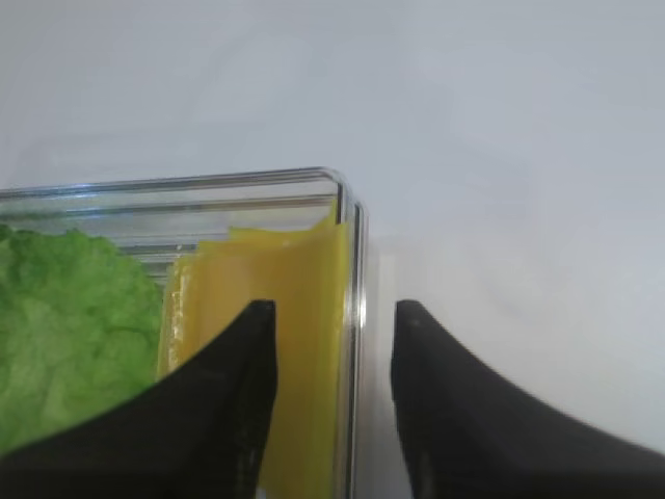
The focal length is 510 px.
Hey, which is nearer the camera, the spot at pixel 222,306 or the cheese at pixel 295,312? Closer: the cheese at pixel 295,312
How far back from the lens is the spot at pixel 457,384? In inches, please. Maybe 3.1 in.
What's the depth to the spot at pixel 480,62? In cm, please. It's 24.1 cm away.
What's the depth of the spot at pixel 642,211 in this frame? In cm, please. Its depth is about 20.3 cm.
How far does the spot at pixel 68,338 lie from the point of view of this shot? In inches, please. 8.8 in from the camera.
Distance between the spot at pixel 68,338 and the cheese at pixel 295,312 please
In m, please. Estimated: 0.114 m.
